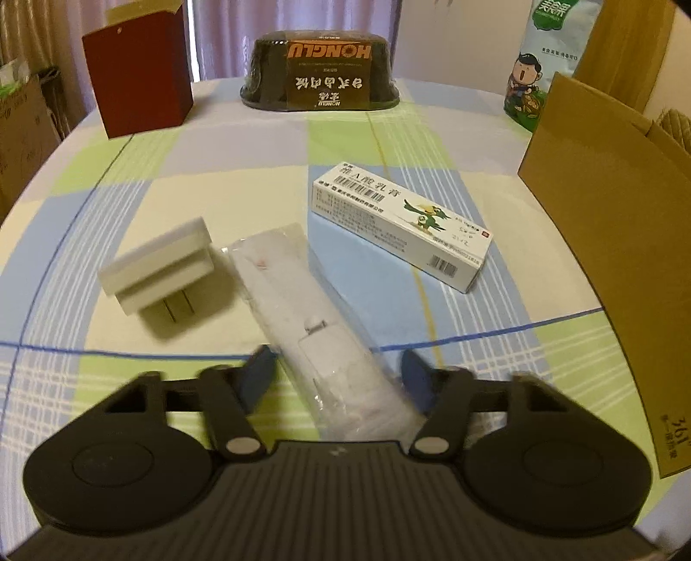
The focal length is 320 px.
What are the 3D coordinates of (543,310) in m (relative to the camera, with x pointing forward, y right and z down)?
(0.194, 0.144, 0.024)

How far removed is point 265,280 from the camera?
0.179 metres

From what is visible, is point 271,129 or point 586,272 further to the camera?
point 271,129

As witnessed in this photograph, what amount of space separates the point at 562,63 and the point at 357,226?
15.38 inches

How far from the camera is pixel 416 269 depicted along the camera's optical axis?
208 millimetres

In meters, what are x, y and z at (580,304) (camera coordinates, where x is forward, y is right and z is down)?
(0.199, 0.189, 0.022)

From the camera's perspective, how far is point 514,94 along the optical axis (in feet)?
1.269

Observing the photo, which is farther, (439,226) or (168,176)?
(168,176)

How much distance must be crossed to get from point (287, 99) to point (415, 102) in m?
0.181

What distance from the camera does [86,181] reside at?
24.9 centimetres

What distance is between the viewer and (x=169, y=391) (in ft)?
0.269

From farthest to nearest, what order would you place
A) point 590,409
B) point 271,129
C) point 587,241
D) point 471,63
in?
1. point 471,63
2. point 271,129
3. point 587,241
4. point 590,409

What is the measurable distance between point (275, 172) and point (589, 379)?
0.293 meters

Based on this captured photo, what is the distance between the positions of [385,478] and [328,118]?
0.359m

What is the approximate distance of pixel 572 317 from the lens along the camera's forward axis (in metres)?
0.191

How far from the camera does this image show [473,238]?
19.4 cm

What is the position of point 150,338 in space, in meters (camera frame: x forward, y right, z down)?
(0.162, -0.109, 0.036)

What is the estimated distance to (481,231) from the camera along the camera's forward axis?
198mm

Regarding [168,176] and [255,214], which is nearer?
[255,214]

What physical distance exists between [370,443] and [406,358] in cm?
7.5

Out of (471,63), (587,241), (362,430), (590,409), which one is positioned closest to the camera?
(362,430)

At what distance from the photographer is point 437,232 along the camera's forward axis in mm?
193

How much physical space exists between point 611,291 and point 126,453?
29.7 centimetres
